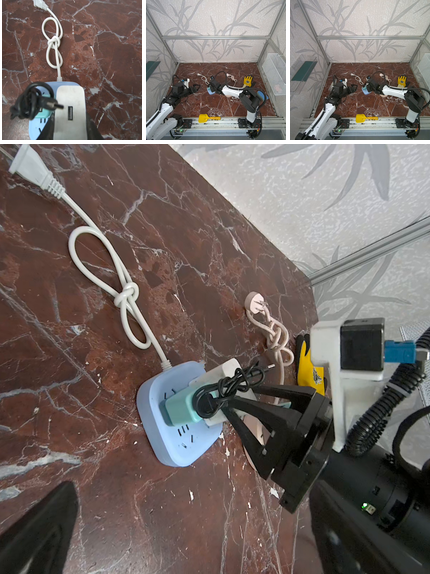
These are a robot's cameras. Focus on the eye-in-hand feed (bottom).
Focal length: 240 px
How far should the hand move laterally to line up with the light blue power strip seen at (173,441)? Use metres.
left: 0.019 metres
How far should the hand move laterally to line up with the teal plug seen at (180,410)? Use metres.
left: 0.012 metres
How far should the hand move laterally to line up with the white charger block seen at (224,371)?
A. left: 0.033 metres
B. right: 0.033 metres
B. right: 0.033 metres
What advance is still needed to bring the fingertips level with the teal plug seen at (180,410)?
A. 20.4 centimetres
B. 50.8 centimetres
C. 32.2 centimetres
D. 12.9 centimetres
D. 12.9 centimetres
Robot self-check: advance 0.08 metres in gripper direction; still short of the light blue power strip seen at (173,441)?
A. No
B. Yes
B. Yes
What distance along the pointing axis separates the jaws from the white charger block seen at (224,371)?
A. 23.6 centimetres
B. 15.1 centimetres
B. 15.1 centimetres
